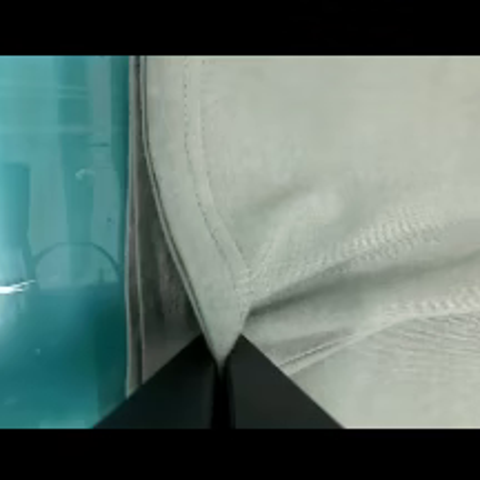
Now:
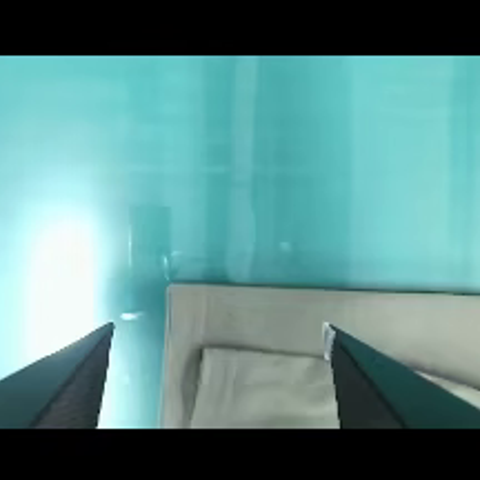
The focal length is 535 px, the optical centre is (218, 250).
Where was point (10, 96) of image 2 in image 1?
out of view
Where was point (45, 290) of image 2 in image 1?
out of view
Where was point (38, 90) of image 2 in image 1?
out of view
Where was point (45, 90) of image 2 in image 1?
out of view
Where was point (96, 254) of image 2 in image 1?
out of view
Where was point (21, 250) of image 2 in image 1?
out of view
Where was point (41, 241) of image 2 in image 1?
out of view
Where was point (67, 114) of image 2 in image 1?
out of view
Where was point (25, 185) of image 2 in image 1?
out of view
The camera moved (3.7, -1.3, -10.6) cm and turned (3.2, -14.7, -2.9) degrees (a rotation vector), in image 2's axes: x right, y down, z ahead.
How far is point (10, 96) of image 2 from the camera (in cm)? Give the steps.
Same point in image 1: out of view, so can't triangulate
Estimated depth ≈ 28.0 cm
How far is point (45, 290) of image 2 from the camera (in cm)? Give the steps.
Same point in image 1: out of view, so can't triangulate
Estimated depth ≈ 28.6 cm
